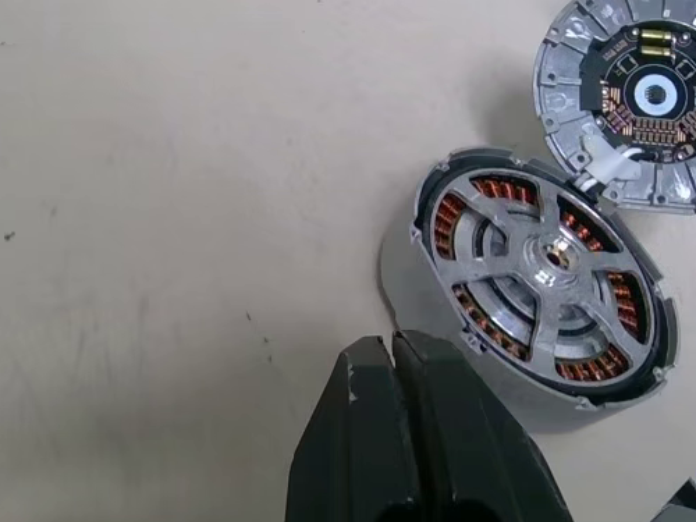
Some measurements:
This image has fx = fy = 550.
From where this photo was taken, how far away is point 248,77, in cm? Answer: about 18.7 centimeters
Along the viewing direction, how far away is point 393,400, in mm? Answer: about 74 millimeters
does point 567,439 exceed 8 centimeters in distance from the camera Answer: yes
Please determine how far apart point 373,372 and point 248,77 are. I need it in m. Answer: about 0.139 meters
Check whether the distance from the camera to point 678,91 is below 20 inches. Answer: yes
